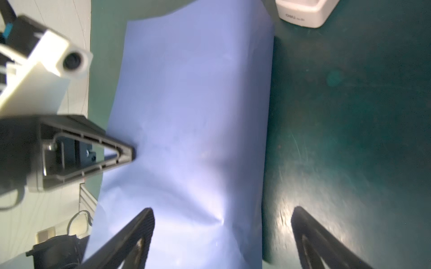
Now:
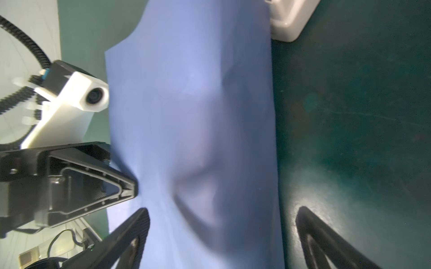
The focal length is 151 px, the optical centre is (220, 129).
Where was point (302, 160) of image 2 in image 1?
[324, 130]
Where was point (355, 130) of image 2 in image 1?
[374, 100]
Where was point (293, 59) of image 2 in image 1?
[319, 42]
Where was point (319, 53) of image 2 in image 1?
[343, 36]
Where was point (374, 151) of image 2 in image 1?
[392, 118]
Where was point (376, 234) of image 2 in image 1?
[393, 193]
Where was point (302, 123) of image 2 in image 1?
[325, 97]
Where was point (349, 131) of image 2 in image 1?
[369, 102]
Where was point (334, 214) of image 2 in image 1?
[353, 177]
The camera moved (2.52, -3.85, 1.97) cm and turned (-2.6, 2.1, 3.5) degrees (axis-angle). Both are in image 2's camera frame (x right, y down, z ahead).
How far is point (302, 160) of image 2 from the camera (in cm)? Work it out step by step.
In image 1: (324, 130)
Lens distortion: small
Without the rotation = (324, 130) rotated by (2.6, -2.1, -3.5) degrees = (316, 117)
Shift in y = 117 - 160 = -43 px
Pixels from centre = 117 - 129 = -12 px
Depth = (focal length * move down - pixels from centre * move ahead) / shift = (151 * (-3.85) - (-12) * 1.97) / (-43) = (-581.35 - (-23.64)) / (-43) = -557.71 / (-43) = 13.0 cm
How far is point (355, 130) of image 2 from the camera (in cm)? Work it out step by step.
In image 1: (374, 100)
Lens distortion: small
Without the rotation = (374, 100) rotated by (2.6, -2.1, -3.5) degrees = (363, 85)
Shift in y = 85 - 130 = -45 px
Pixels from centre = 85 - 129 = -44 px
Depth = (focal length * move down - pixels from centre * move ahead) / shift = (151 * (-3.85) - (-44) * 1.97) / (-45) = (-581.35 - (-86.68)) / (-45) = -494.67 / (-45) = 11.0 cm
